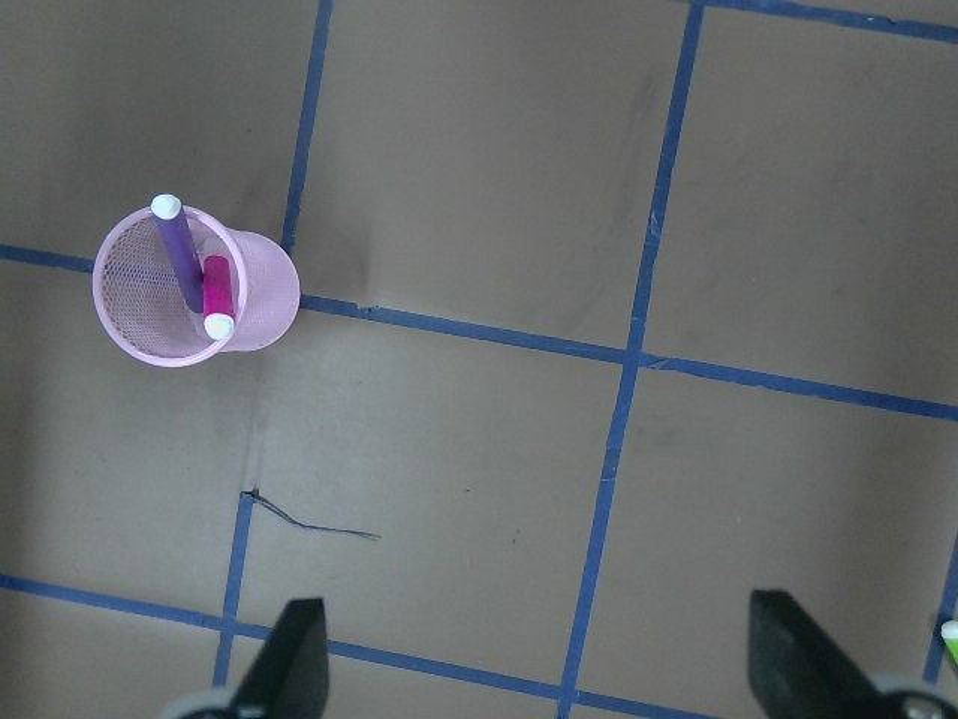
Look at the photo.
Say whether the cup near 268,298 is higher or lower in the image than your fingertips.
higher
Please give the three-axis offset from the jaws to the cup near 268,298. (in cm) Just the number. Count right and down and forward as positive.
(-14.3, -6.5, 27.3)
